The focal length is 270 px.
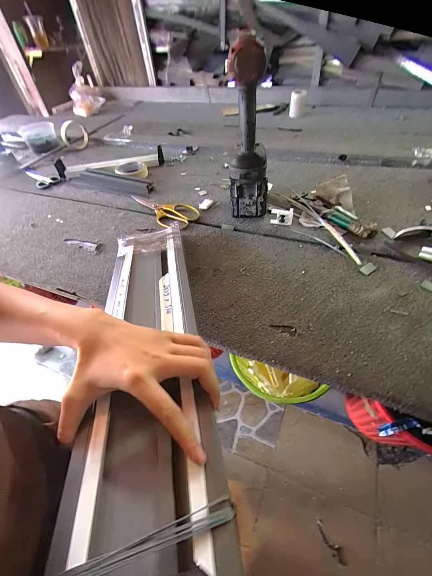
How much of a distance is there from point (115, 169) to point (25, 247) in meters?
0.35

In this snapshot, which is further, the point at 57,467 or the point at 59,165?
the point at 59,165

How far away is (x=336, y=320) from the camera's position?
39.6 cm

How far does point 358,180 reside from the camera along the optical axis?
66.8 centimetres

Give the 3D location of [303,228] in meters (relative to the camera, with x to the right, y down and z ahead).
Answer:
(0.181, -0.123, 0.552)

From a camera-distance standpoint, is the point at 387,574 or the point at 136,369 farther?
the point at 387,574

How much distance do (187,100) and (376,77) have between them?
1270mm

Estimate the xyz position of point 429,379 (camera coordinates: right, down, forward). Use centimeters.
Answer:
(26.2, 11.2, 32.9)

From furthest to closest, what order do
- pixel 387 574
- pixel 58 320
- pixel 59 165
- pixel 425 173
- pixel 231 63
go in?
pixel 387 574
pixel 59 165
pixel 425 173
pixel 231 63
pixel 58 320

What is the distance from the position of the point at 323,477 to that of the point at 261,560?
385mm

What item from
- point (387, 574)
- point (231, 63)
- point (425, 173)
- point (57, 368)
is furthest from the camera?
point (57, 368)

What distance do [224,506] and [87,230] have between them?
1.984 feet

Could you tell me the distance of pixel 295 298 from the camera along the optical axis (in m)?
0.43

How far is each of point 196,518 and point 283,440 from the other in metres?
1.26

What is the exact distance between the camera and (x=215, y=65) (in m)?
1.86

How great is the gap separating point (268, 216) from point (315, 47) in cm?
161.2

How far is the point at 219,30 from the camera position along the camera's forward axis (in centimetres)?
143.5

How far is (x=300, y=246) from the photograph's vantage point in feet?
1.69

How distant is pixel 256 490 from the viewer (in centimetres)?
113.9

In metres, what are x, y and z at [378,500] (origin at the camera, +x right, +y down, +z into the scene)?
(0.670, 0.877, 1.100)

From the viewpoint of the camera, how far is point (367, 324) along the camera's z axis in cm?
38.8

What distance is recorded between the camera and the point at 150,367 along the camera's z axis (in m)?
0.23
